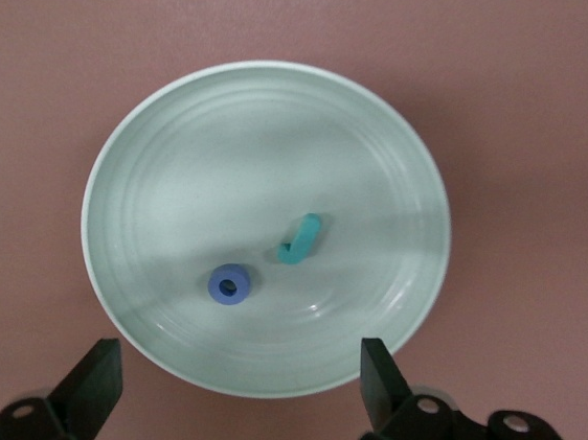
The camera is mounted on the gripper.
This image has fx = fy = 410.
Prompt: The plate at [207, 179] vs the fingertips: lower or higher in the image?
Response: The plate at [207, 179] is higher in the image.

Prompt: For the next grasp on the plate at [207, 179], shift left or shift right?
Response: Left for the plate at [207, 179].

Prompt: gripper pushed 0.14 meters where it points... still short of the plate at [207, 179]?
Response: No

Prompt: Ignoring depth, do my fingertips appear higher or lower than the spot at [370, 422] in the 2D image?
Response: The fingertips are higher in the 2D image.

